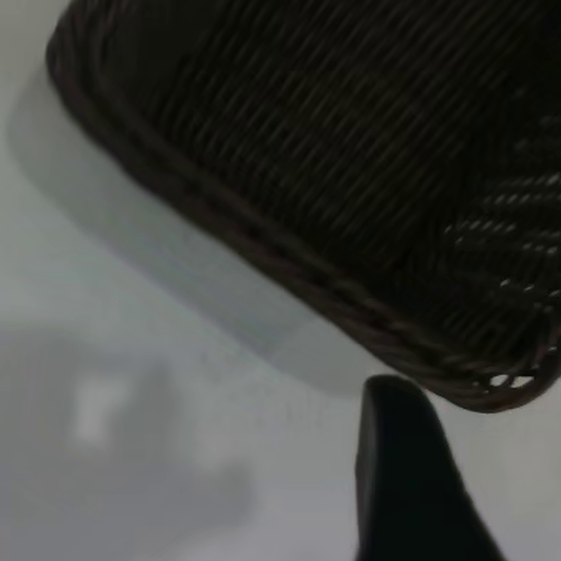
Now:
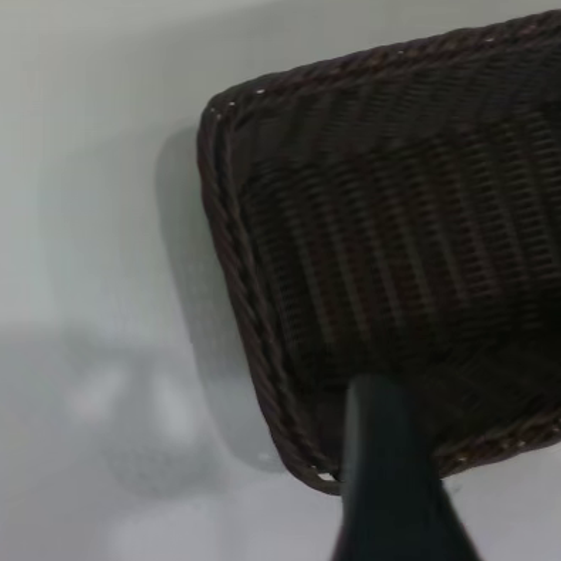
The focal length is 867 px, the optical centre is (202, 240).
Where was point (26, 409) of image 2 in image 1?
[107, 216]
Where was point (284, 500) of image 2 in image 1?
hidden
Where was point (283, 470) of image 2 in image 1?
hidden
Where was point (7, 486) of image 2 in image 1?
[53, 297]
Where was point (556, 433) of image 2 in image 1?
out of view
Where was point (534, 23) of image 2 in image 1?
out of view
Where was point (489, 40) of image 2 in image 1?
out of view
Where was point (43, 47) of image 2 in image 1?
out of view
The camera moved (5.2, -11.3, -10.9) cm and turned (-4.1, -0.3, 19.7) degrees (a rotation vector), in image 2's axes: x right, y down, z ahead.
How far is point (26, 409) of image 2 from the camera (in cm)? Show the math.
Match in image 1: (107, 216)
Lens distortion: small
With the camera's turn undone = (107, 216) rotated by (4.1, 0.3, -19.7) degrees = (98, 188)
Shift in y = 188 - 409 = -221 px
Pixels from centre = 188 - 240 = -52 px
Depth = (focal length * move down - pixels from centre * move ahead) / shift = (867 * (-11.3) - (-52) * (-10.9)) / (-221) = (-9797.1 - 566.8) / (-221) = -10363.9 / (-221) = 46.9 cm
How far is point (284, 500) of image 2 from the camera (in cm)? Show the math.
Match in image 1: hidden, so can't triangulate
Depth by eye ~ 48.4 cm
